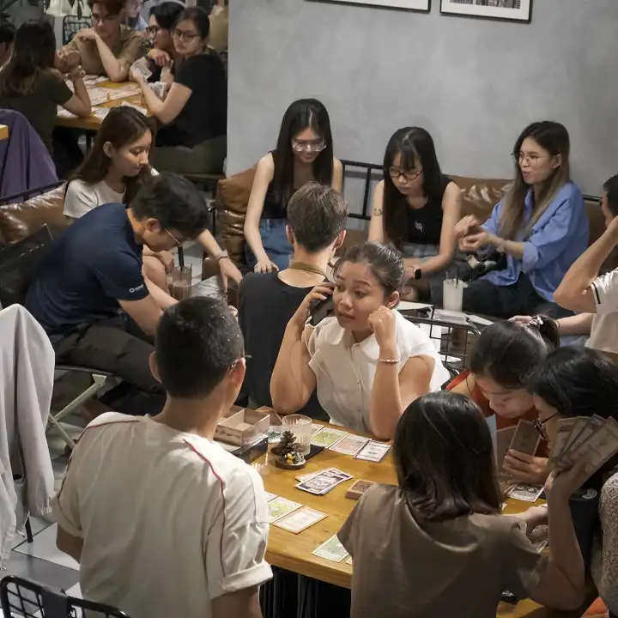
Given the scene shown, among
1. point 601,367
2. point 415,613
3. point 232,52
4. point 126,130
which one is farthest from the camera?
point 232,52

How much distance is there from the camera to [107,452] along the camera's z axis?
187cm

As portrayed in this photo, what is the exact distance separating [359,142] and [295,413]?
2.71 meters

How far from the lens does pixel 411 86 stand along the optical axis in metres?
5.23

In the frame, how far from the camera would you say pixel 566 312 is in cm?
457

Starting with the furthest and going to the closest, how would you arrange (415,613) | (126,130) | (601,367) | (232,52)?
(232,52) > (126,130) > (601,367) > (415,613)

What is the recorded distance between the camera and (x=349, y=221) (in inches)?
220

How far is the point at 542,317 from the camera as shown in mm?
2764

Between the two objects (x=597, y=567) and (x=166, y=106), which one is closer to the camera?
(x=597, y=567)

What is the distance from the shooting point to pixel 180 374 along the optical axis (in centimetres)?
189

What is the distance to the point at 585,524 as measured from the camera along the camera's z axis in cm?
211

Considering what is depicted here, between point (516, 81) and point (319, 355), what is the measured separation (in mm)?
2671

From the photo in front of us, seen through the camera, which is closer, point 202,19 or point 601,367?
point 601,367

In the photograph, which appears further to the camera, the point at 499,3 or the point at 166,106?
the point at 166,106

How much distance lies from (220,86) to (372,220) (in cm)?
205

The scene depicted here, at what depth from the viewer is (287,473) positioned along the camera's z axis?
2559 mm

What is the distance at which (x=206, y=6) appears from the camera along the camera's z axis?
8938 millimetres

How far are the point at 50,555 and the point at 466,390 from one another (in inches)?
66.1

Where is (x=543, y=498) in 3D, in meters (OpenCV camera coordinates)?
(0.60, 0.49, 2.46)

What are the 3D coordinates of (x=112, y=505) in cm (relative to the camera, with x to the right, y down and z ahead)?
(-38, 38, 185)

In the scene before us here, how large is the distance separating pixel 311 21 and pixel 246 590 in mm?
4149

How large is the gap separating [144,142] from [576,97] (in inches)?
86.8

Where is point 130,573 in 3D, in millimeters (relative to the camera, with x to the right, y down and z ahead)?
(-348, 517, 1862)
